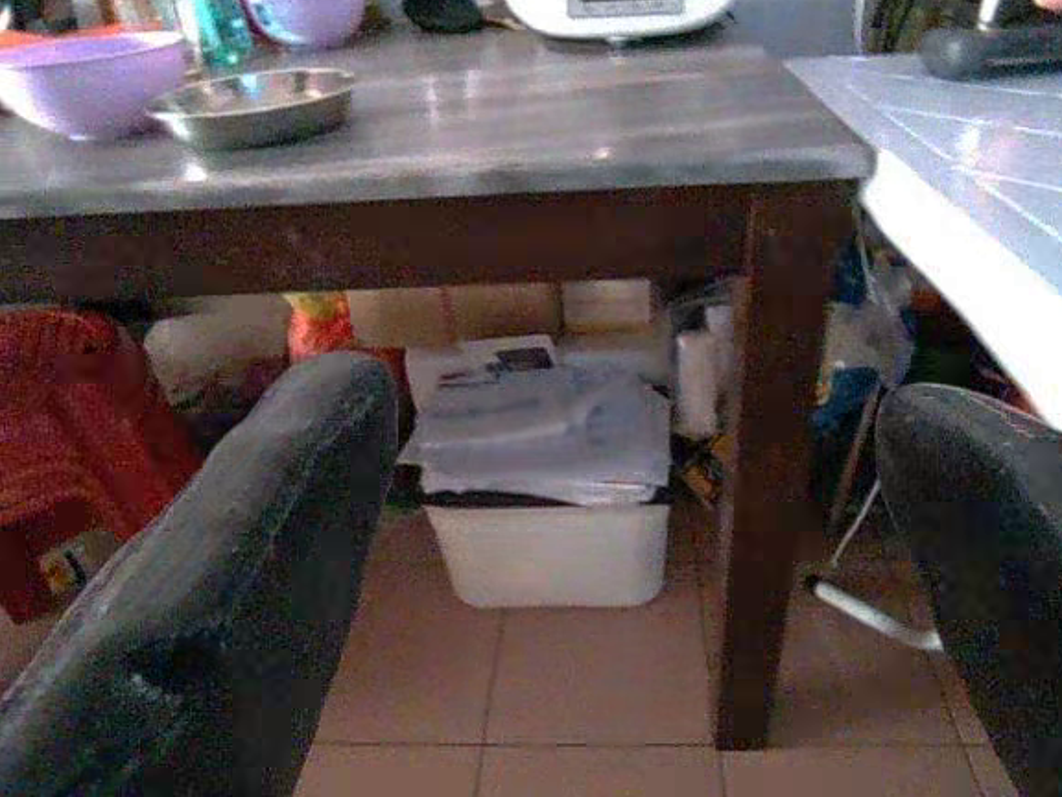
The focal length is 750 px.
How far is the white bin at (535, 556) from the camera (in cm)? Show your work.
Physical span ≈ 28.9 cm
Edges: (443, 557), (666, 555)
Span in pixels = √((666 - 443)² + (557 - 555)²) = 223 px
Distance = focal length × physical span / span in pixels = 750 × 28.9 / 223 = 97.2 cm
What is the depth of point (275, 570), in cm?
6.4
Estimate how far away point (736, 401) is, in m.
0.556
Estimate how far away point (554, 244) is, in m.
0.464
